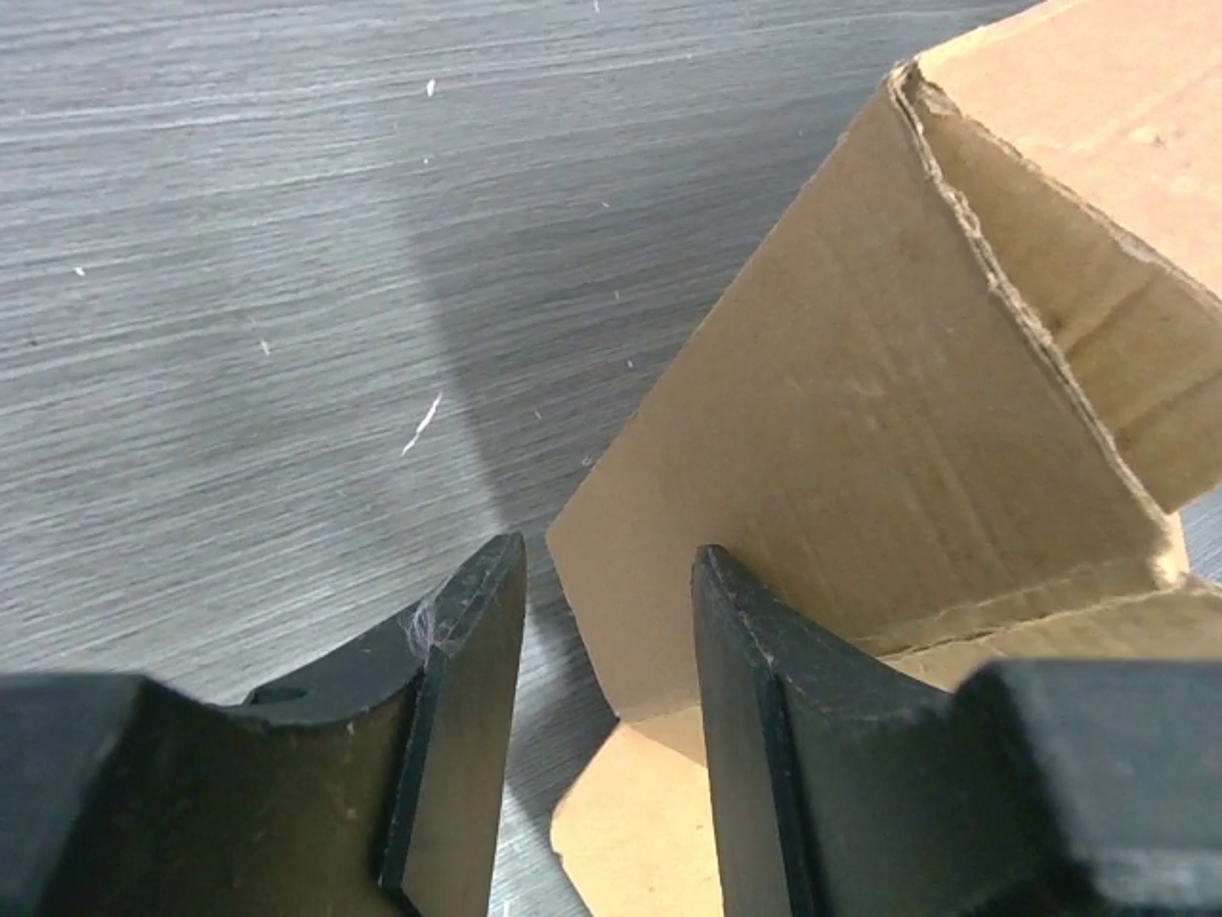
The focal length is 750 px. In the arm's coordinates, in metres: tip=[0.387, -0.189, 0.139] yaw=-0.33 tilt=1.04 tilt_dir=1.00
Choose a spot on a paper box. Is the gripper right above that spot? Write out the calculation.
Paper box: at (940, 415)
Going straight down, the gripper lands at: (469, 545)
Gap right in the image ~ 0.020 m
Gap up in the image ~ 0.018 m
Image right, in the arm's axes = (cos(yaw), sin(yaw)) = (cos(-0.33), sin(-0.33)) = (0.946, -0.324)
Image up, in the arm's axes = (-sin(yaw), cos(yaw)) = (0.324, 0.946)
Move = gap right * image right + gap up * image up = 0.020 * (0.946, -0.324) + 0.018 * (0.324, 0.946) = (0.025, 0.011) m
Goal = tip + move = (0.387, -0.189) + (0.025, 0.011) = (0.412, -0.178) m
Distance to move = sqrt(0.025**2 + 0.011**2) = 0.027 m
Lined up (within 0.02 m)? 0.027 >= 0.02, so no
